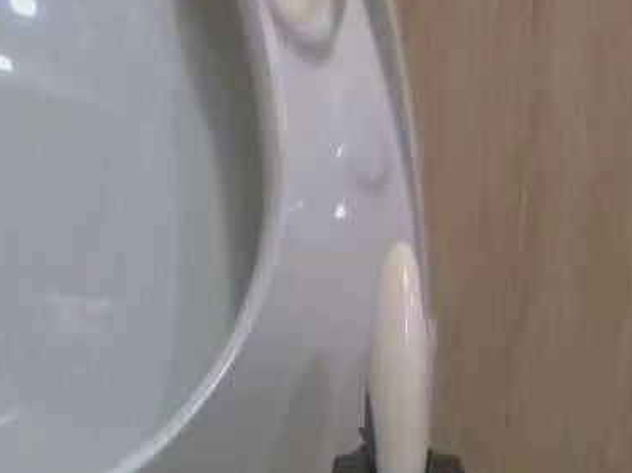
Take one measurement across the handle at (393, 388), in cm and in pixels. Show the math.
True span: about 2.0 cm
Endpoints: (369, 388), (431, 388)
Span in the image = 431 - 369 = 62 px
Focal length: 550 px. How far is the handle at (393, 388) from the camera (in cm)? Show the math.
Depth = focal length * true span / span in the image = 550 * 2.0 / 62 = 17.7 cm
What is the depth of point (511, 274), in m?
0.54
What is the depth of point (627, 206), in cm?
45.7
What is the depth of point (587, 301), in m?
0.47
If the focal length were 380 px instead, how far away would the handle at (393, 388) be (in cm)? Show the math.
Depth = focal length * true span / span in the image = 380 * 2.0 / 62 = 12.3 cm
